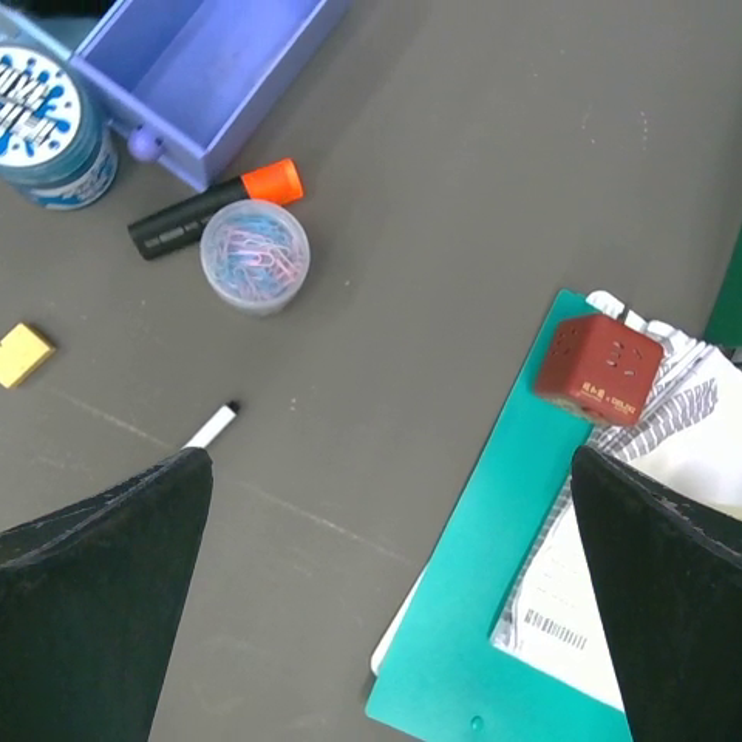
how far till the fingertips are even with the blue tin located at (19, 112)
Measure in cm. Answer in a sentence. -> Depth-wise, along the approach, the blue tin located at (19, 112) lies in front of the fingers by 20.7 cm.
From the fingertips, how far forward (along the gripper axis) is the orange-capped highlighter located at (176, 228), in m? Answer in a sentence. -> Along the gripper's pointing direction, the orange-capped highlighter located at (176, 228) lies ahead of the fingertips by 0.218 m.
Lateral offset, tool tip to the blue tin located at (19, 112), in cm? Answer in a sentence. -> The TCP must translate sideways to align with the blue tin located at (19, 112), by 18.4 cm left.
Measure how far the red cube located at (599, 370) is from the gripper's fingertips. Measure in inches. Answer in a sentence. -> Measured from the fingertips, the red cube located at (599, 370) is 10.1 in away.
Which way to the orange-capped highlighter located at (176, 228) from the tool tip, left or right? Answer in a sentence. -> Relative to the gripper, the orange-capped highlighter located at (176, 228) is on the left.
